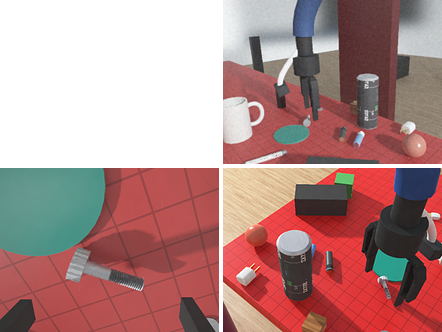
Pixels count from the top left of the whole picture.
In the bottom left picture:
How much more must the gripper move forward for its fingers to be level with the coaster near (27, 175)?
19 millimeters
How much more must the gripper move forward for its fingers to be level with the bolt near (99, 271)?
12 millimeters
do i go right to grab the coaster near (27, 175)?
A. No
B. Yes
A. No
